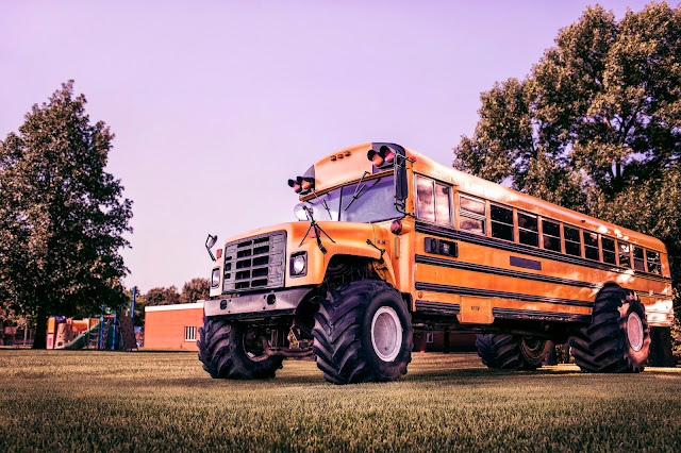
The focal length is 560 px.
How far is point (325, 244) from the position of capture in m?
6.58

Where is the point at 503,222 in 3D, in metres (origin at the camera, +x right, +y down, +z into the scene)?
(2.75, -0.06, 9.46)

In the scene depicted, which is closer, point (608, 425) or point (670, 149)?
point (608, 425)

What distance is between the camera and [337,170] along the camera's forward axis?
850 centimetres

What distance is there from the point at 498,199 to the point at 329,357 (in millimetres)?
4587

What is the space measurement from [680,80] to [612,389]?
64.0 ft

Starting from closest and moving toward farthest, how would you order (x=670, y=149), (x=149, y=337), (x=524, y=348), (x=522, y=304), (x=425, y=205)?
1. (x=425, y=205)
2. (x=522, y=304)
3. (x=524, y=348)
4. (x=670, y=149)
5. (x=149, y=337)

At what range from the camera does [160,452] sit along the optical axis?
2889 millimetres

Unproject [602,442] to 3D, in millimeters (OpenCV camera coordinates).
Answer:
(1527, 1260, 3273)

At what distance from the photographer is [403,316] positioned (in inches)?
279

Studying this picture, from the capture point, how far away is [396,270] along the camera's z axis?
7426 mm

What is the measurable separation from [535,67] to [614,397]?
22.7 m

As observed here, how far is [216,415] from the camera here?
4043 mm

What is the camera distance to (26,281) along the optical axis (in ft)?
90.3

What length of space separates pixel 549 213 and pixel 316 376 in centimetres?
549

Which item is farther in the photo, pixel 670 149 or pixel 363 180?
pixel 670 149

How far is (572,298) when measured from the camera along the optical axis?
1084 cm

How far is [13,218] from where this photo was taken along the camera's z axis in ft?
92.6

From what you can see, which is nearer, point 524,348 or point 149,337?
point 524,348

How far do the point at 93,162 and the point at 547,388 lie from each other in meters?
29.6

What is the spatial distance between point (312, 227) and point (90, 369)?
5841 millimetres

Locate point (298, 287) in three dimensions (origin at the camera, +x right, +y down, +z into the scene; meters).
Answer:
(-0.50, 0.73, 6.73)

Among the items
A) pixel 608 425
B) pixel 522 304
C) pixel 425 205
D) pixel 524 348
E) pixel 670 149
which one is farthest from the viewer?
pixel 670 149
